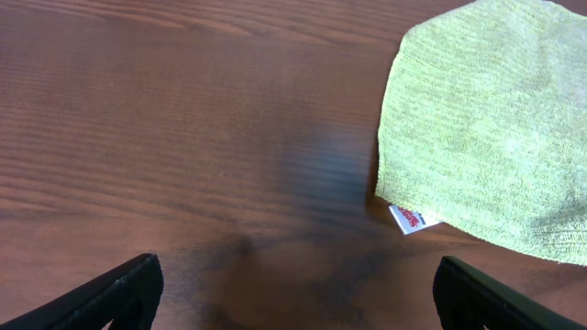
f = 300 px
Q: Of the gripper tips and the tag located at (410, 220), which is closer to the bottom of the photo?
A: the gripper tips
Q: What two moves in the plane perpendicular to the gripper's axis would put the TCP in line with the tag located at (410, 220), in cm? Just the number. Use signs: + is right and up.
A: (+7.7, -4.8)
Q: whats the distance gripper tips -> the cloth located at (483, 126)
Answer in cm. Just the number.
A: 22.5
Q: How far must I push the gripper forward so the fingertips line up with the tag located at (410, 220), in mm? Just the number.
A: 91
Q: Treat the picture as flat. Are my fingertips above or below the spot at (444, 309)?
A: above
